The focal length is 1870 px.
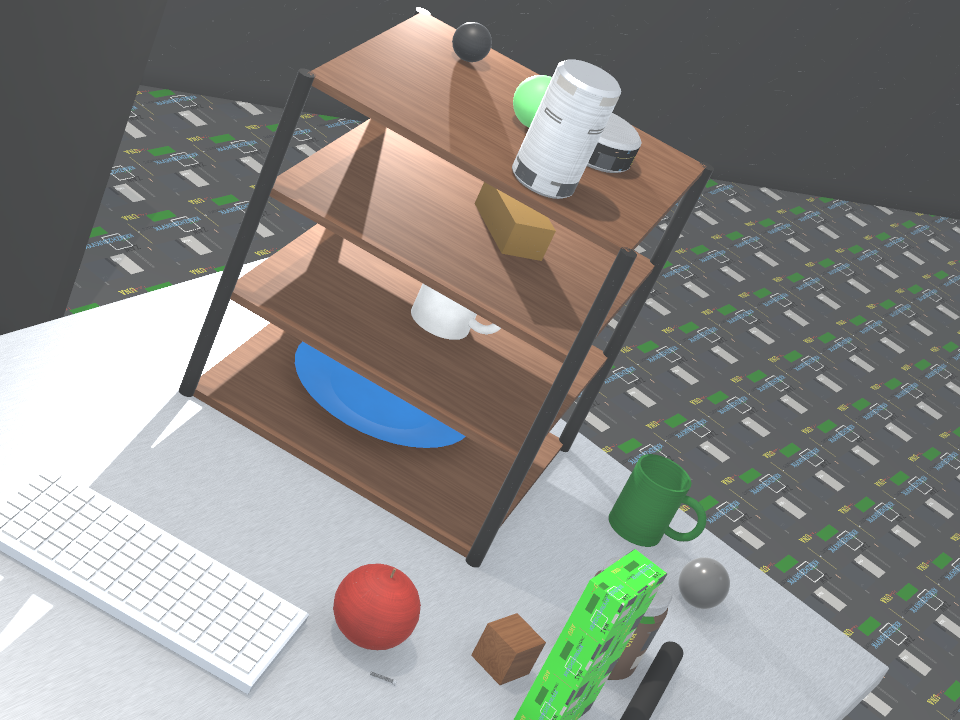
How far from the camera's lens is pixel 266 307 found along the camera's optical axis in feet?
6.444

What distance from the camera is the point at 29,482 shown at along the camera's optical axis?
70.09 inches

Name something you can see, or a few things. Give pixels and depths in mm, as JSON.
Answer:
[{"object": "keyboard", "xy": [146, 577], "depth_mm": 1738}, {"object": "mug", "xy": [654, 503], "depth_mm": 2099}]

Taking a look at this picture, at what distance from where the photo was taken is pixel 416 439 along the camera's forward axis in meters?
2.090

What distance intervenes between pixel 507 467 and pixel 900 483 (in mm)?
2410

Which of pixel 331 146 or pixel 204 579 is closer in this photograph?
pixel 204 579

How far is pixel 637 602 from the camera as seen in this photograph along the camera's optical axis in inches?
68.16

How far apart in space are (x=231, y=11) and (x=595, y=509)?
104.13 inches

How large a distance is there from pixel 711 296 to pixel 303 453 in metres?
2.899

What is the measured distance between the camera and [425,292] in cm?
204.6

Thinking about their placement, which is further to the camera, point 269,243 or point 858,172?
point 858,172

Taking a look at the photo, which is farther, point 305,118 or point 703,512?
point 305,118

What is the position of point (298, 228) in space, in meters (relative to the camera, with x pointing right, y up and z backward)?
(-0.411, 0.298, -4.236)

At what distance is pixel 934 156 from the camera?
5749mm

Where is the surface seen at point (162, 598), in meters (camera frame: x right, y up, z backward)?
(-0.292, -0.219, -1.718)

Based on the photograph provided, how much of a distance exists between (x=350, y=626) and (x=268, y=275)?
0.442m

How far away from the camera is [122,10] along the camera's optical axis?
3.090m

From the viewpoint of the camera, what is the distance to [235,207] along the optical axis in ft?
13.788
